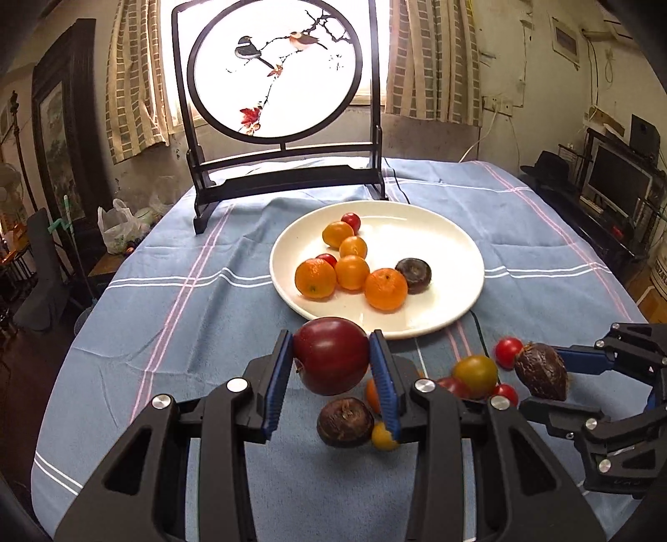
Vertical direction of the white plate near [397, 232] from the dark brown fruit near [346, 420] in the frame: up
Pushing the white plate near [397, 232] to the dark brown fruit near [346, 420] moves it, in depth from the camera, closer
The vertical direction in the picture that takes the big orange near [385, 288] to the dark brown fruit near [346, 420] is down.
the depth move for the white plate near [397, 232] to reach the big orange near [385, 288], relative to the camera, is closer
